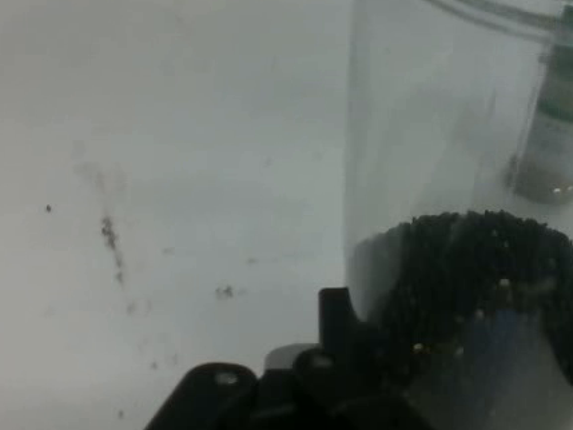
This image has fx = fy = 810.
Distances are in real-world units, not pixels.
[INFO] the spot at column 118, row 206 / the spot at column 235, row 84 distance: 102 millimetres
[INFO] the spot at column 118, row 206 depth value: 357 millimetres
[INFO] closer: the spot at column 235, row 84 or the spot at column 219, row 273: the spot at column 219, row 273
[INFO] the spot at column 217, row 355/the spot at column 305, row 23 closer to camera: the spot at column 217, row 355
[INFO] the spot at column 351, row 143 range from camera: 393 millimetres
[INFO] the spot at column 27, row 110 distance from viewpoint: 405 millimetres
